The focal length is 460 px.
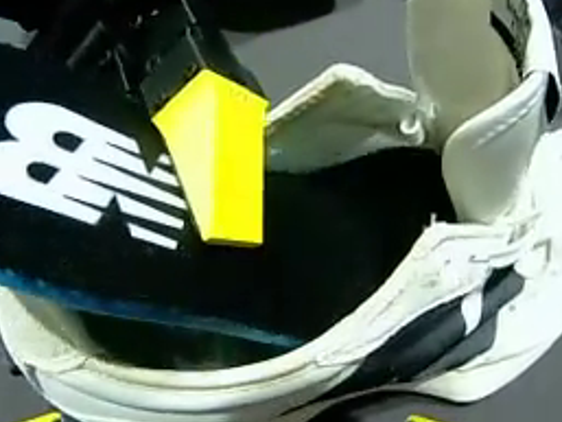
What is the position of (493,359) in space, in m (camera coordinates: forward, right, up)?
(0.171, 0.089, -0.060)

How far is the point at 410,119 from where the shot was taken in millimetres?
142

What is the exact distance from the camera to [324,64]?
32.2 centimetres

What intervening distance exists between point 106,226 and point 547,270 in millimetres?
164

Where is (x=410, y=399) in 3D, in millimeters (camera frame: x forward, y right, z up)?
(192, 60, -84)

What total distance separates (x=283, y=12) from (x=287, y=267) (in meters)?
0.306

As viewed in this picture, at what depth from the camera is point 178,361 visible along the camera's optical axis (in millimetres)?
115

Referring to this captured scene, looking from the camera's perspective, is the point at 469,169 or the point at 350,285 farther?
the point at 350,285

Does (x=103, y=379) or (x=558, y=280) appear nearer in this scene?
(x=103, y=379)

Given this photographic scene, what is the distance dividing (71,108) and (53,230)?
3.4 cm

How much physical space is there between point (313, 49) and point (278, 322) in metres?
0.272

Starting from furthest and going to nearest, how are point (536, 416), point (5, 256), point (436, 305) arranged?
point (536, 416)
point (436, 305)
point (5, 256)

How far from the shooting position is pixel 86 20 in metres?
0.138

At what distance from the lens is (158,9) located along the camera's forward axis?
0.126 meters

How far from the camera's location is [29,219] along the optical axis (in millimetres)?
69

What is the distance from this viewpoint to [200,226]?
0.338 feet

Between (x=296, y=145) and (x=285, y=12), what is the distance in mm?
264

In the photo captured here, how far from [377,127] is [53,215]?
10.3 centimetres

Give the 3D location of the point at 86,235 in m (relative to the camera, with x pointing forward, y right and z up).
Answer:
(0.078, -0.035, -0.004)

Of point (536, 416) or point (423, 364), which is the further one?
point (536, 416)

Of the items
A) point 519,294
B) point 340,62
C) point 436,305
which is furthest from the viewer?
point 340,62

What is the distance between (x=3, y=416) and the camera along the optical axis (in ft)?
0.576

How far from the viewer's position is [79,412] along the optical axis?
4.46 inches
